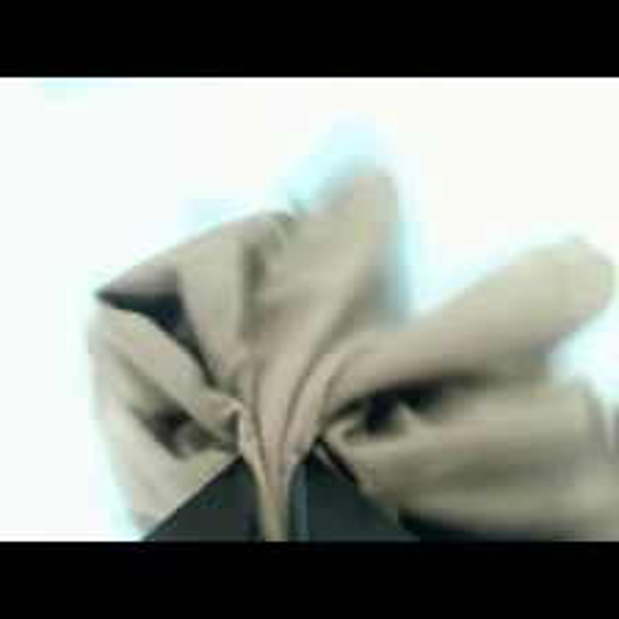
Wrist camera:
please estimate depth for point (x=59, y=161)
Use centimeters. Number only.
39.9
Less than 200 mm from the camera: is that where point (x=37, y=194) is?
no
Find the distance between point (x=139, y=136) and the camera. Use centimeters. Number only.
38.4
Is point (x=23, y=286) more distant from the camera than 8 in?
yes
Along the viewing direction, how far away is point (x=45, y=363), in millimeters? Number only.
387
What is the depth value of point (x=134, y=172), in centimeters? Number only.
38.2
